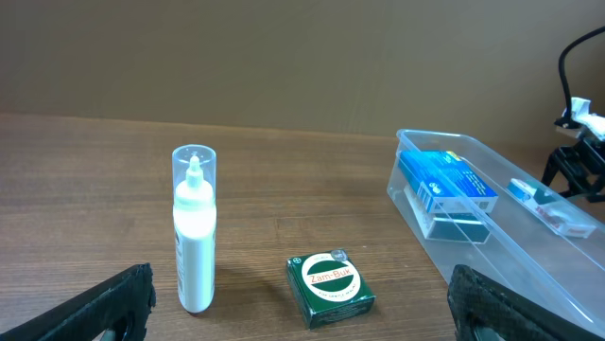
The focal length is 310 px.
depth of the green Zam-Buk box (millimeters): 267
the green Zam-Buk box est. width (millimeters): 65
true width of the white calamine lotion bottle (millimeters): 27
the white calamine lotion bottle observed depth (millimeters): 206
